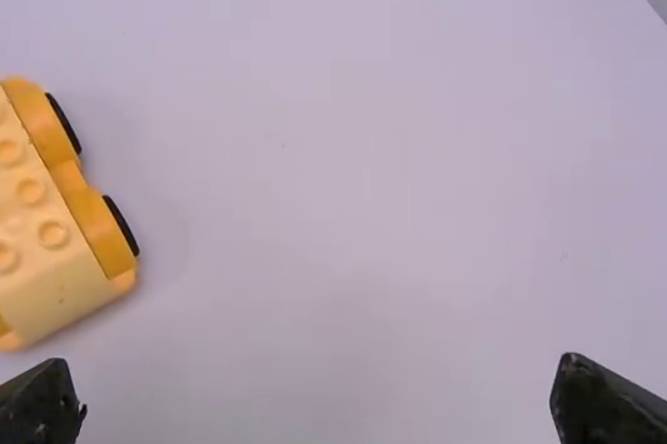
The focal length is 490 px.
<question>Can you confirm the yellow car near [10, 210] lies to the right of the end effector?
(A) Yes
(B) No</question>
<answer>(B)</answer>
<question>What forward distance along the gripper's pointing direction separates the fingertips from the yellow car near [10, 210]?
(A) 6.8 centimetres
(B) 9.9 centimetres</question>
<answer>(A)</answer>
